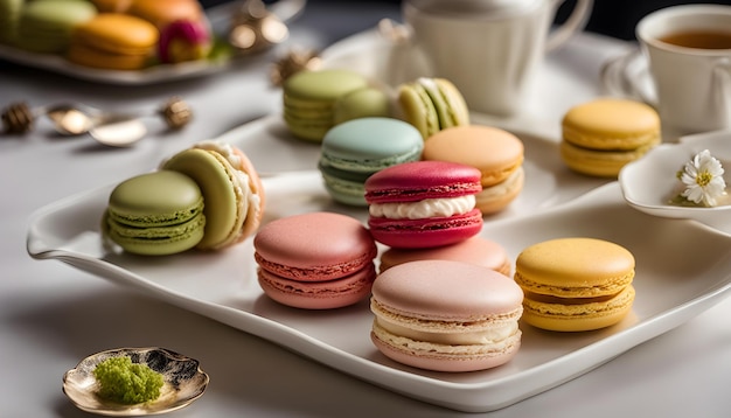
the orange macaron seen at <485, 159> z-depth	69.1 centimeters
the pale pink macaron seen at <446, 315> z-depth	57.3 centimeters
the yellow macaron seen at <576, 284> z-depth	60.1 centimeters
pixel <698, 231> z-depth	65.6 centimeters
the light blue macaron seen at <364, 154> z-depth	69.4 centimeters
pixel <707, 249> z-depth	64.9 centimeters
